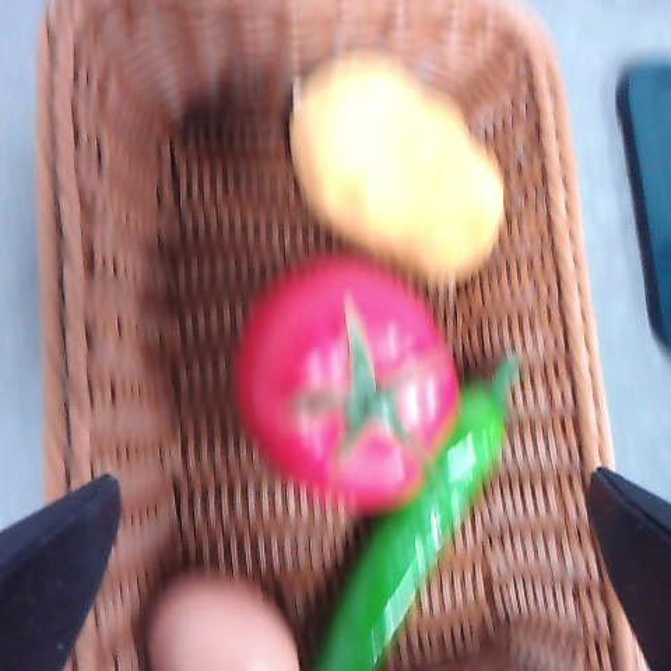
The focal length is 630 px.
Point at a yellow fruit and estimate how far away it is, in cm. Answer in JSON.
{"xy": [394, 162], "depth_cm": 23.8}
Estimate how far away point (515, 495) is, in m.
0.27
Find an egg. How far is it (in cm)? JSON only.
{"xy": [221, 628], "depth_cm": 21.8}
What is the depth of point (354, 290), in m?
0.21
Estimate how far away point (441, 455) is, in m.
0.25
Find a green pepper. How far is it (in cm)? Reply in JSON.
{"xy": [424, 540], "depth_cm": 24.9}
